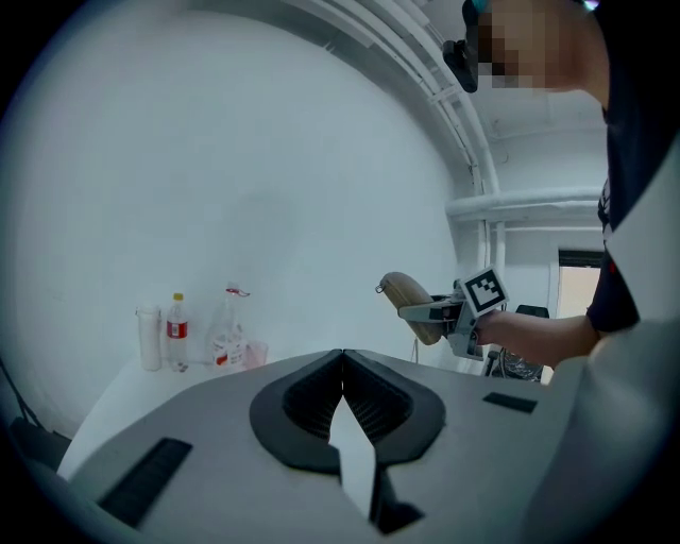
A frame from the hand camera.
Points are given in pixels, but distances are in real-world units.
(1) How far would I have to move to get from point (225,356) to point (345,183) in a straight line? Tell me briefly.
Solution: It comes to 83.2 cm.
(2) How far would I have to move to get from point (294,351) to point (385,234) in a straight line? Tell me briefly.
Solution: It comes to 76.3 cm.
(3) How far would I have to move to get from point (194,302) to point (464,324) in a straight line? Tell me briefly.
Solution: It comes to 69.5 cm.
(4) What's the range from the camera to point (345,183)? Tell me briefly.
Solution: 71.7 cm.
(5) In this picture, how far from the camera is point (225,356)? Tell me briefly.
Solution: I'd estimate 36.6 cm.
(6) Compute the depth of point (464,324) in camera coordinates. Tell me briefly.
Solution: Somewhere near 22.7 cm.
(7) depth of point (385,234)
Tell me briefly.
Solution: 89.9 cm or so.
